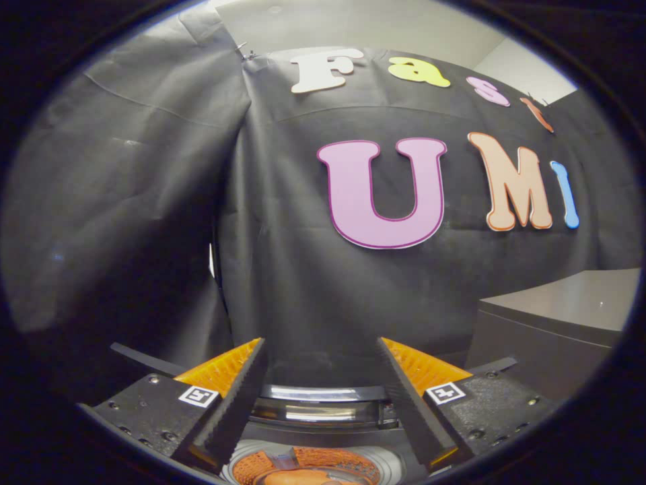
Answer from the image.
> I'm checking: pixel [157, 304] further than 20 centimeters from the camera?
Yes.
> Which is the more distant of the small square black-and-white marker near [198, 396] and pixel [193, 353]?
That would be pixel [193, 353].
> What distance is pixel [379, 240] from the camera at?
40.1 centimeters.
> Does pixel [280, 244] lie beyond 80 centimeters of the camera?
No.
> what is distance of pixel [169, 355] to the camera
Close to 28.5 centimeters.
